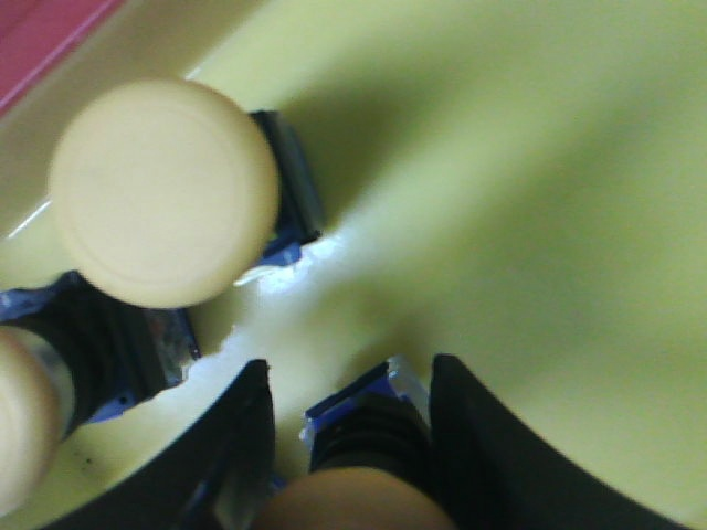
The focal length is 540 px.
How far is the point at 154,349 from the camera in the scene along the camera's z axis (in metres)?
0.143

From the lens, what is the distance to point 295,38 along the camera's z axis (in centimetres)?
16.0

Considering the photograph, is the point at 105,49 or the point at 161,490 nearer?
the point at 161,490

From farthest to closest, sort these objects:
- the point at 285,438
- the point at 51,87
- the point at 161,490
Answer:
1. the point at 285,438
2. the point at 51,87
3. the point at 161,490

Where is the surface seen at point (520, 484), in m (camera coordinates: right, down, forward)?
(0.022, 0.029, 0.070)

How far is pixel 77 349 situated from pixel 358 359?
0.261ft

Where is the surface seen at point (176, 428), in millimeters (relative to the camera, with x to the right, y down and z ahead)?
(-55, 56, 174)

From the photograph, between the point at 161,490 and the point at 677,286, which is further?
the point at 677,286

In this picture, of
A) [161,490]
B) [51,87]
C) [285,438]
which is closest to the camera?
[161,490]

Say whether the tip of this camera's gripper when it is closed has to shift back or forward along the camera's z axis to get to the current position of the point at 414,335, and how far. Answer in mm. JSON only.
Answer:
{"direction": "forward", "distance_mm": 49}

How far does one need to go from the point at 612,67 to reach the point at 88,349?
6.03 inches

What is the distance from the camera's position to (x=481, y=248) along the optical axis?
0.161 m

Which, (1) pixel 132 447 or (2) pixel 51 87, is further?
(1) pixel 132 447

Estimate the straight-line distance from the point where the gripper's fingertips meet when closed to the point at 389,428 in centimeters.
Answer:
1.0

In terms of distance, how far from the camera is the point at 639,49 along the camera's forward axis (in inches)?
5.98

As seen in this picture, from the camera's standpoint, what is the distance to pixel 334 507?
0.272 ft

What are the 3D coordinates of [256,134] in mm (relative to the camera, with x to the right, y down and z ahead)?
(-15, -19, 89)

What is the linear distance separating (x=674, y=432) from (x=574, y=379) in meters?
0.032

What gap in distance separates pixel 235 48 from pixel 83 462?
0.139 metres

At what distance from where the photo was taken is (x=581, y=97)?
0.154 meters

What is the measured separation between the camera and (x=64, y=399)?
4.08 inches

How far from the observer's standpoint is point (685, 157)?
154 millimetres

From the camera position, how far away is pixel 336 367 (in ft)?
0.552

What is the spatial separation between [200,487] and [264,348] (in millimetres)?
101

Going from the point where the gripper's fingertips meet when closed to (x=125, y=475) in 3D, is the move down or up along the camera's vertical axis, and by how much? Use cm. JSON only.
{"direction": "down", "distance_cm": 4.0}

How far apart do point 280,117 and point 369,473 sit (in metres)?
0.092

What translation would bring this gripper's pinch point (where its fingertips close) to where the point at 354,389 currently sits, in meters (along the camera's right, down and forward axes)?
(-0.002, 0.006, 0.033)
